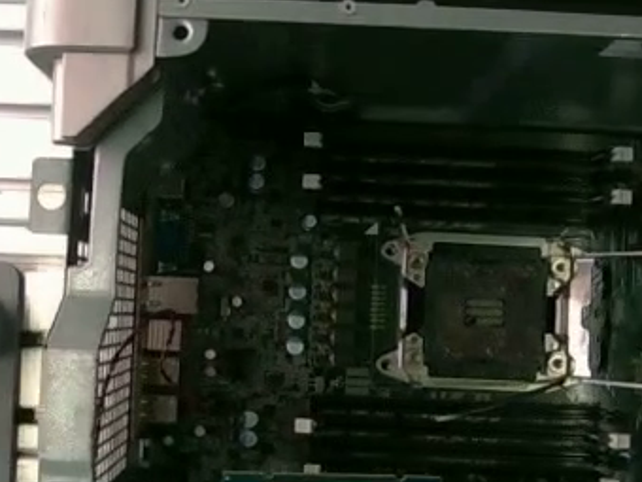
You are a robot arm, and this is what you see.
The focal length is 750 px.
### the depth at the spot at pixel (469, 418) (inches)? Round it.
14 in

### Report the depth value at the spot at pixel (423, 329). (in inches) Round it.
14 in

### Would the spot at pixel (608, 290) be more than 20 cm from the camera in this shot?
Yes

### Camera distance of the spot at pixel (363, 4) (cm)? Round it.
23 cm

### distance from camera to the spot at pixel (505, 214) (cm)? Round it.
37 cm

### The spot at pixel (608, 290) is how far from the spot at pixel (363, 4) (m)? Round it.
0.21 m

